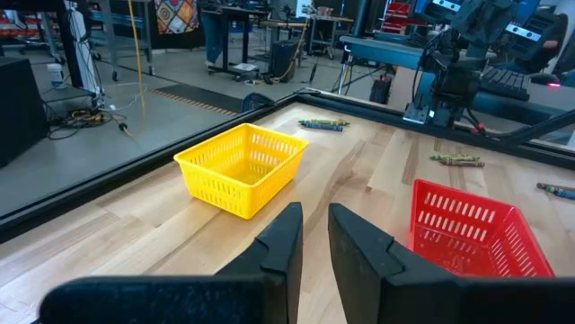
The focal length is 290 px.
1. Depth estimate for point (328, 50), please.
5696 mm
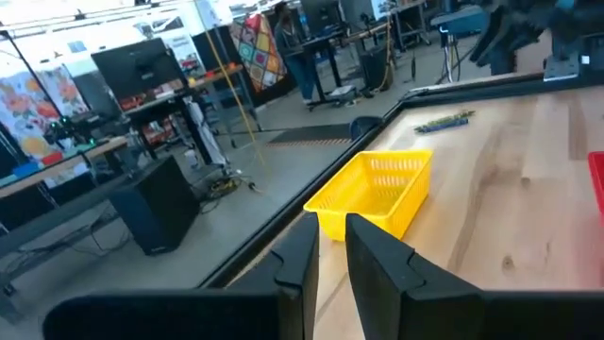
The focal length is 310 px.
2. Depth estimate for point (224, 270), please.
381 mm
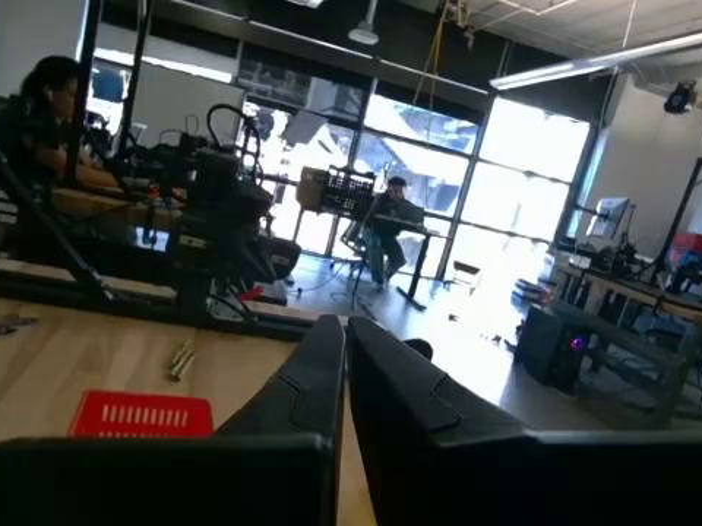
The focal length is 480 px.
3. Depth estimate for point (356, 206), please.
3905 mm
